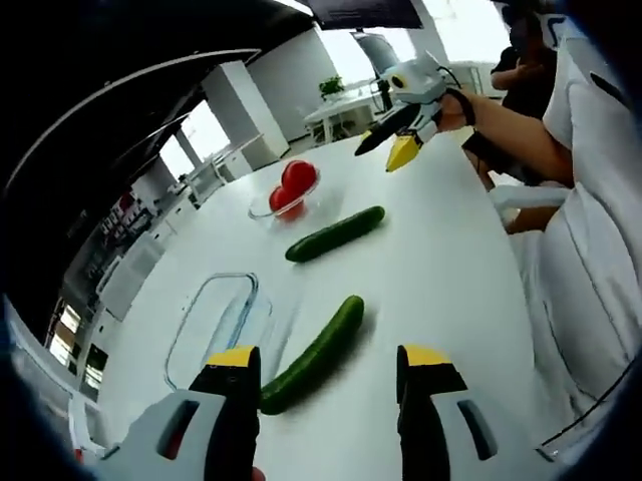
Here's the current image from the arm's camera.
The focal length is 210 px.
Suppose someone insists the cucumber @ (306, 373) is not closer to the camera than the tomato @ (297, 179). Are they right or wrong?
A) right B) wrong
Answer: B
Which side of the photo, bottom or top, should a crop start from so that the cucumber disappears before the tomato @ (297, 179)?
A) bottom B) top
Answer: A
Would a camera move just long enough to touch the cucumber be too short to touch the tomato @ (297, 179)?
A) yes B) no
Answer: A
